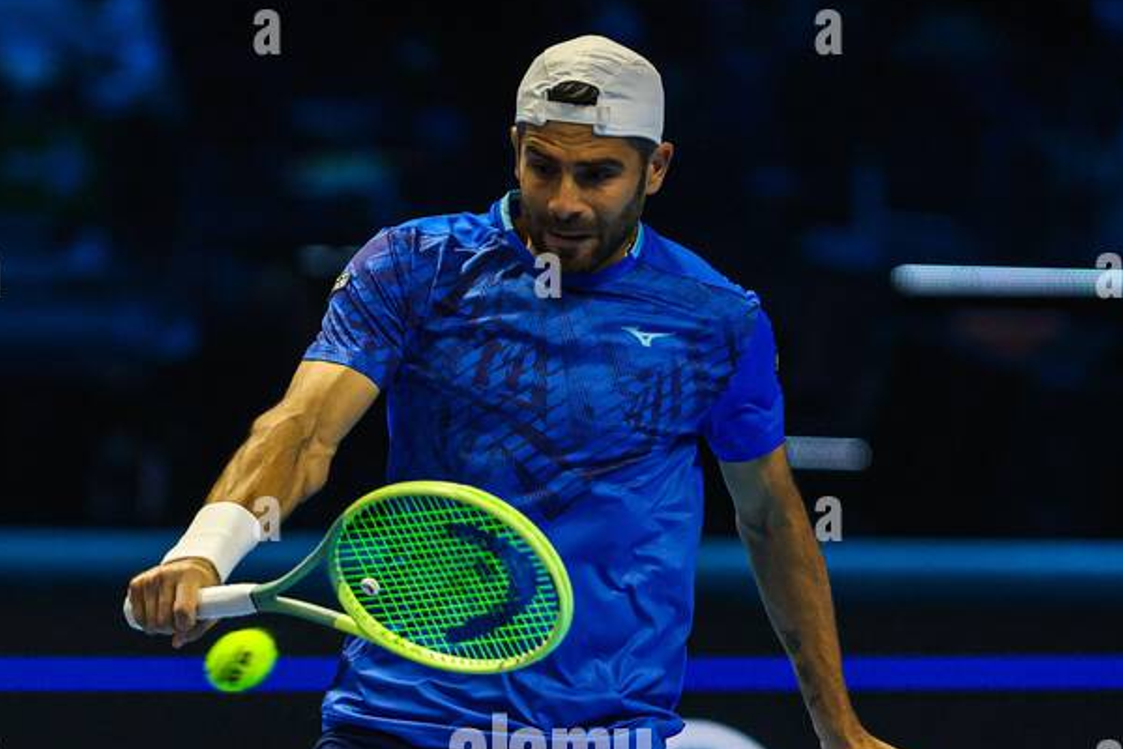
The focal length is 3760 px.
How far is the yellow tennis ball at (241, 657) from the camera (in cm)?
468.0
